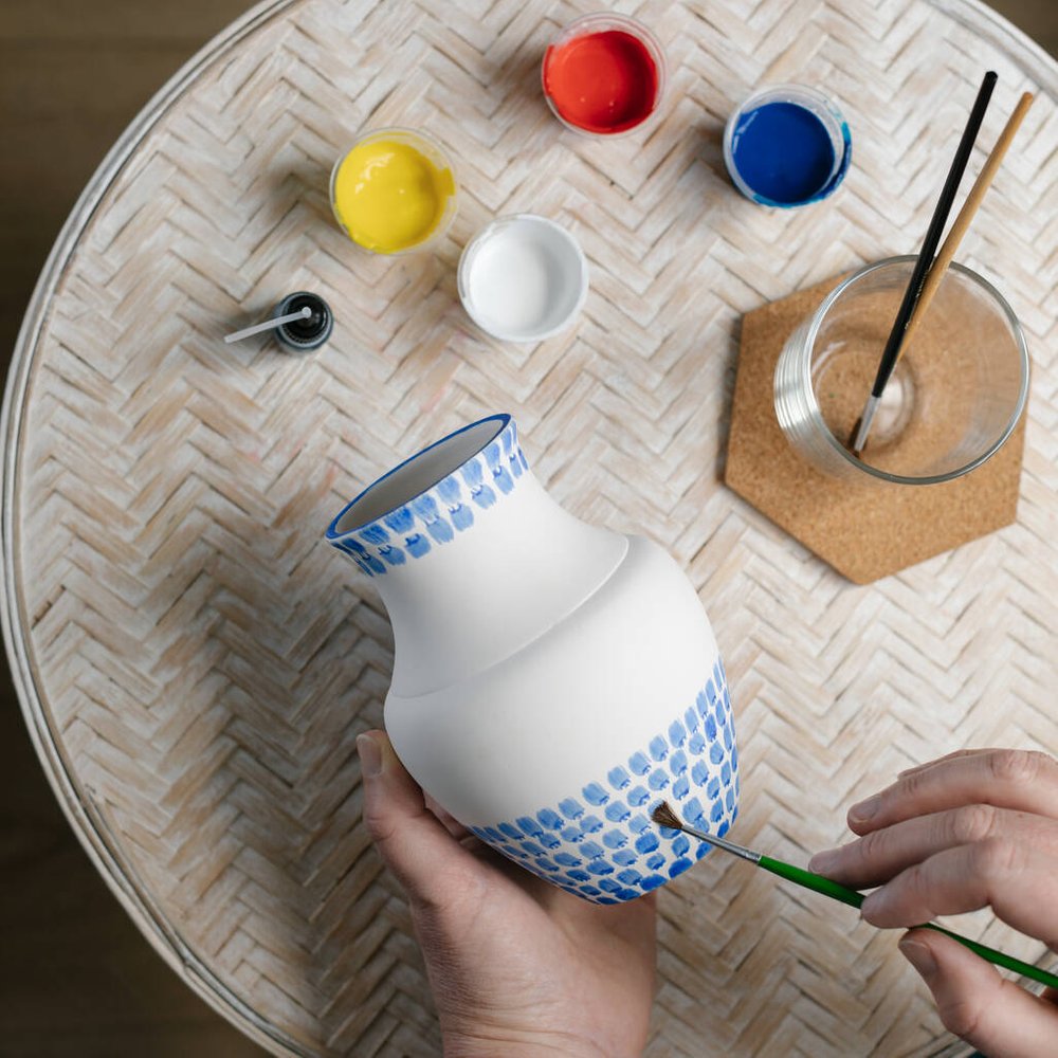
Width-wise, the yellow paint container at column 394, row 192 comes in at 4.5 cm.
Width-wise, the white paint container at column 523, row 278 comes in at 4.7 cm.
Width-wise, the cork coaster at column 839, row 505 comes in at 9.8 cm.
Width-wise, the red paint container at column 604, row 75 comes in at 4.5 cm.
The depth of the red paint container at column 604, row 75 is 57.8 cm.
